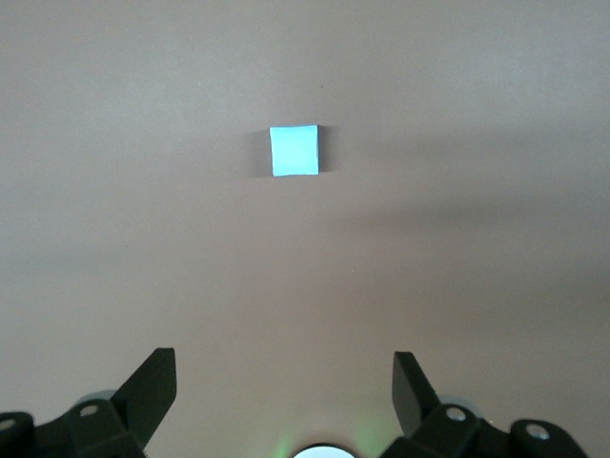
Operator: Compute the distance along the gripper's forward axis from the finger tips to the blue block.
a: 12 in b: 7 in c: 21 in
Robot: a
